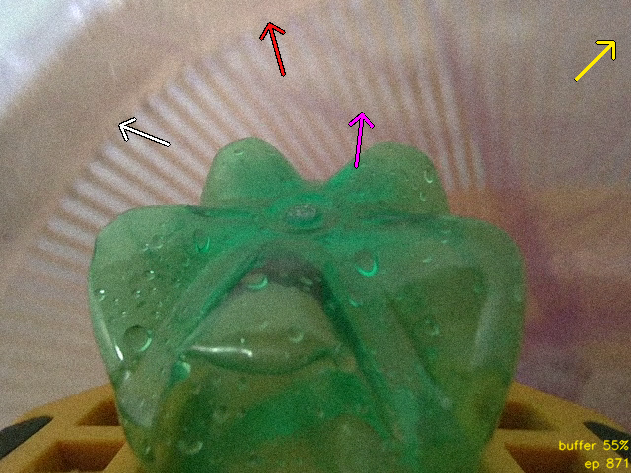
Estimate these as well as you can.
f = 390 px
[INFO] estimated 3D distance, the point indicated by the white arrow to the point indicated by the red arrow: 172 mm
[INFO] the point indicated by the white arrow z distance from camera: 332 mm
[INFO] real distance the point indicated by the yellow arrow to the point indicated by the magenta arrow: 155 mm
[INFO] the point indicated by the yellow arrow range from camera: 226 mm
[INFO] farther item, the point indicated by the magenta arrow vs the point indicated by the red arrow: The point indicated by the magenta arrow
